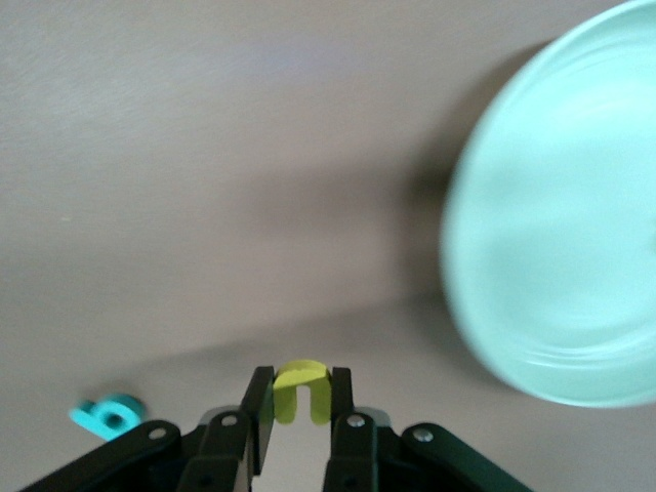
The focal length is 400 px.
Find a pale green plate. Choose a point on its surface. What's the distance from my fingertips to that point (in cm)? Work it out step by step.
Where the fingertips would meet: pixel (304, 392), depth ≈ 16.4 cm
Pale green plate: pixel (549, 231), depth ≈ 20.7 cm
Ahead = object depth - fingertip depth = 20.7 - 16.4 = 4.3 cm
Right of the fingertips ≈ 12.6 cm
Down from the fingertips ≈ -6.8 cm
Distance = sqrt(ahead^2 + right^2 + down^2) = sqrt(4.3^2 + 12.6^2 + (-6.8)^2) = 14.9 cm
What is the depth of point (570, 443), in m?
0.250
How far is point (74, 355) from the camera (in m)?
0.206
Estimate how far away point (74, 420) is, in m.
0.216
